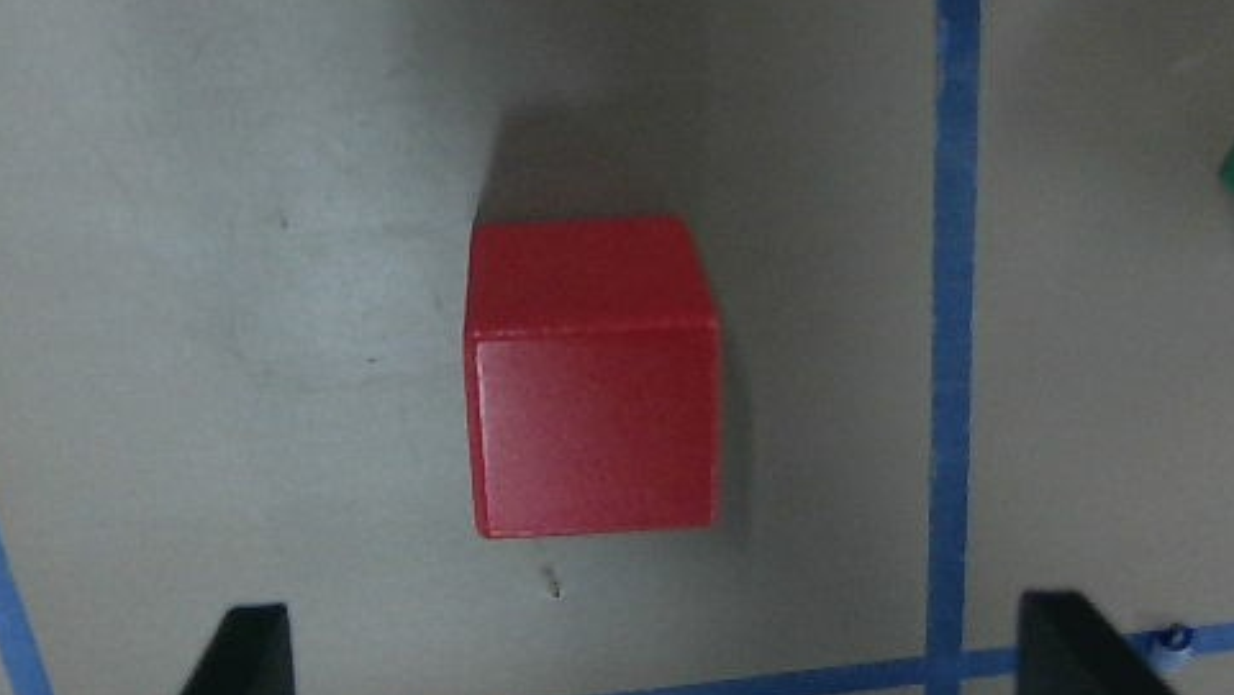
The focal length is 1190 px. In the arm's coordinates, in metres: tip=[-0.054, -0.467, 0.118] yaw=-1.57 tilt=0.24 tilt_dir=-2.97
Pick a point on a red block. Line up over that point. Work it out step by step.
Red block: pixel (591, 378)
Going straight down, the gripper lands at: (606, 386)
Error right in the picture ≈ -0.003 m
Error up in the picture ≈ 0.002 m
Picture right, in the arm's axes = (cos(yaw), sin(yaw)) = (cos(-1.57), sin(-1.57)) = (0.001, -1.000)
Picture up, in the arm's axes = (-sin(yaw), cos(yaw)) = (1.000, 0.001)
Move = error right × picture right + error up × picture up = -0.003 × (0.001, -1.000) + 0.002 × (1.000, 0.001) = (0.002, 0.003) m
Target = tip + move = (-0.054, -0.467) + (0.002, 0.003) = (-0.052, -0.464) m
Length of the move = √(0.002² + 0.003²) = 0.004 m
Already lined up (within 0.02 m)? 0.004 < 0.02, so yes
